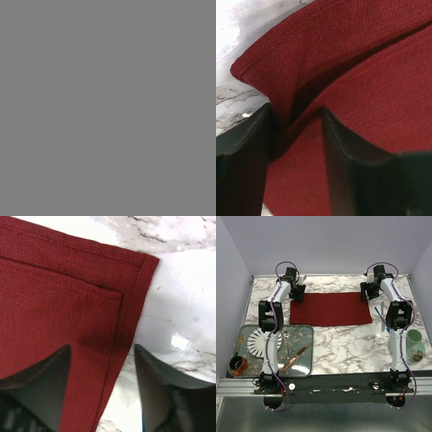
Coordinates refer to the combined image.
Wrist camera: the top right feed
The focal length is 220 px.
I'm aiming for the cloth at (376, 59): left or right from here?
Right.

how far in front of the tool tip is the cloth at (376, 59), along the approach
2.5 cm.

